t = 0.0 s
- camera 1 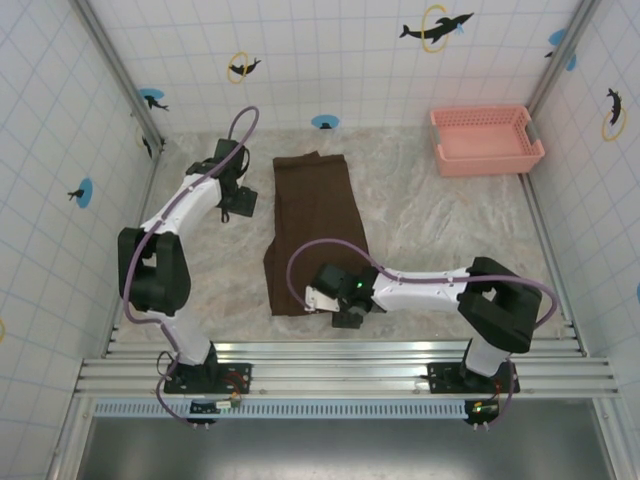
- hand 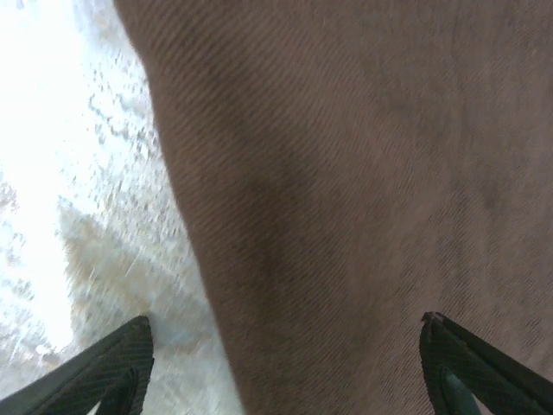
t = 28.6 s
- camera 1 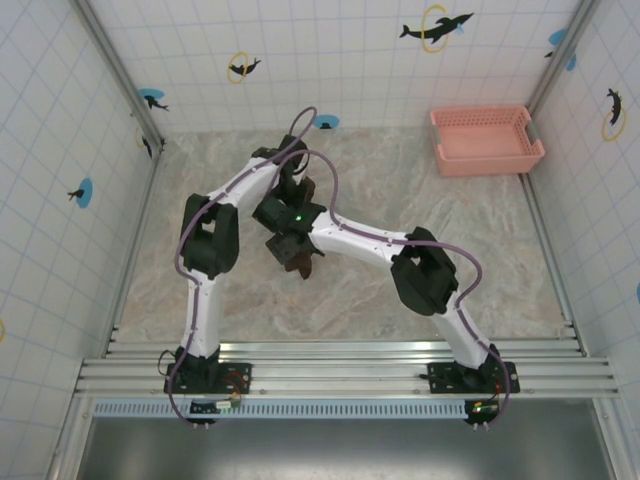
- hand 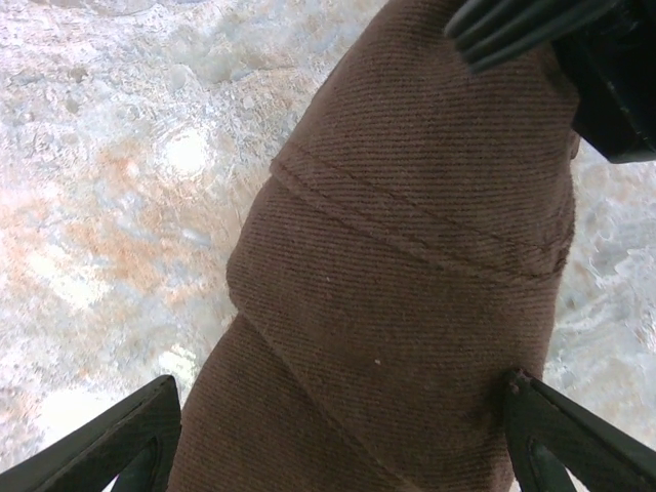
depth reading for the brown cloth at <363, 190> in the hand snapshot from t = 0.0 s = 10.8 cm
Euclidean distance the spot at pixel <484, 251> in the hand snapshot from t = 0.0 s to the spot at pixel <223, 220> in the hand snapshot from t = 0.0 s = 10.2 cm
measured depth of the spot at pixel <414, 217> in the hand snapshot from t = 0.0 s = 11.7 cm
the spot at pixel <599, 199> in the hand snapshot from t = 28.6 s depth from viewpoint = 19.3 cm
